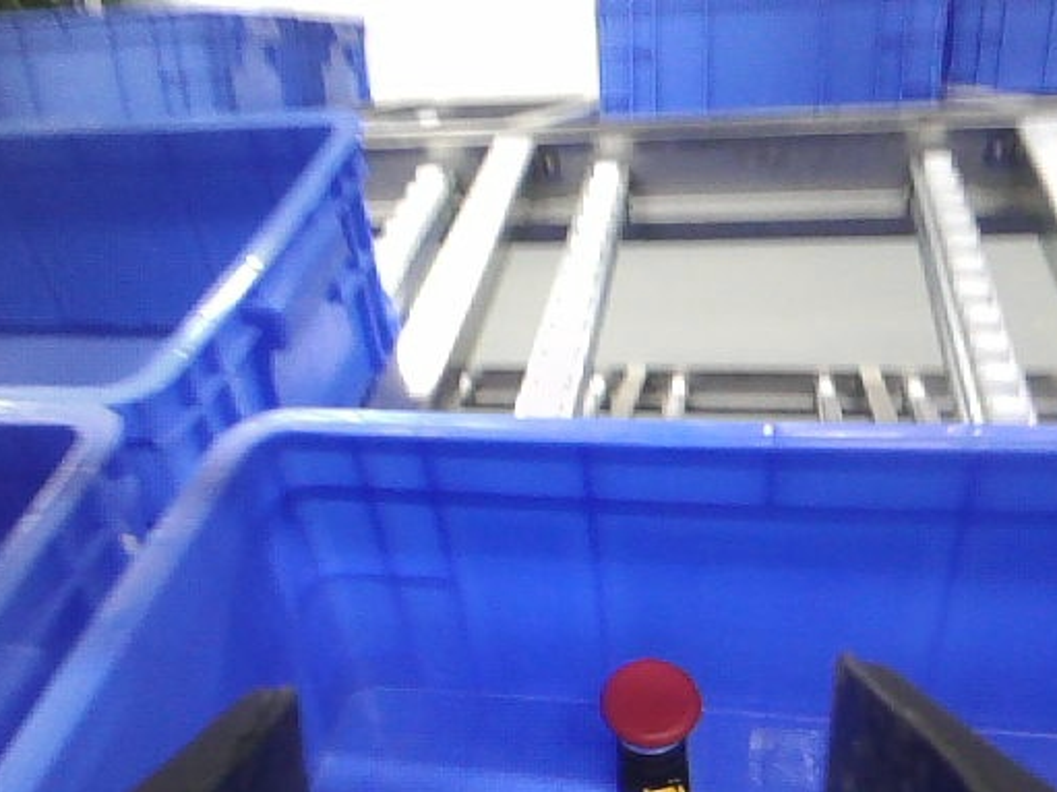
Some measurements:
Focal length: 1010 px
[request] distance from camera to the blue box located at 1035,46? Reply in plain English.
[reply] Close to 137 centimeters.
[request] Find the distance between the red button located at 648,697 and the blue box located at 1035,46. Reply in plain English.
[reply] It comes to 133 centimeters.
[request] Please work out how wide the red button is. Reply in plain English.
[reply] About 4 centimeters across.
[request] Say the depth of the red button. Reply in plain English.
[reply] Its depth is about 38 centimeters.
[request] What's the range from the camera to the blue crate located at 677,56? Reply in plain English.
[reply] About 121 centimeters from the camera.
